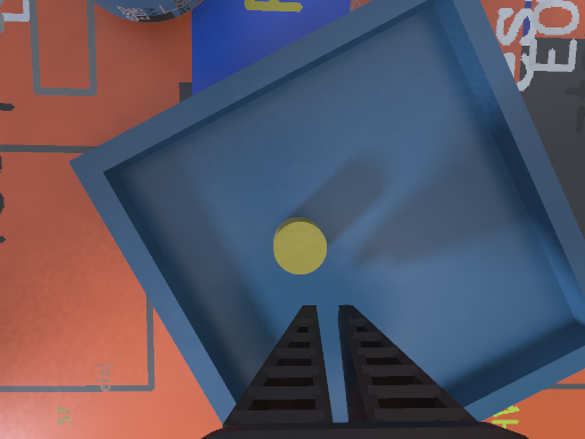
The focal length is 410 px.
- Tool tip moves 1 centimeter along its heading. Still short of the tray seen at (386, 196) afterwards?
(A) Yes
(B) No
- (A) Yes
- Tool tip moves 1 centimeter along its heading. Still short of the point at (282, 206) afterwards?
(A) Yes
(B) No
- (A) Yes
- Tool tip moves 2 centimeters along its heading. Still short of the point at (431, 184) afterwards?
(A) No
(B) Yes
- (B) Yes
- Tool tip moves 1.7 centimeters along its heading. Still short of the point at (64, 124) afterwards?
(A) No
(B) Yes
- (B) Yes
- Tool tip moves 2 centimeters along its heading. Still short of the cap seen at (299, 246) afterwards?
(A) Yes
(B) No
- (B) No
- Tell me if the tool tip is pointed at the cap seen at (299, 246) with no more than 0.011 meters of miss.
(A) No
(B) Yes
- (A) No
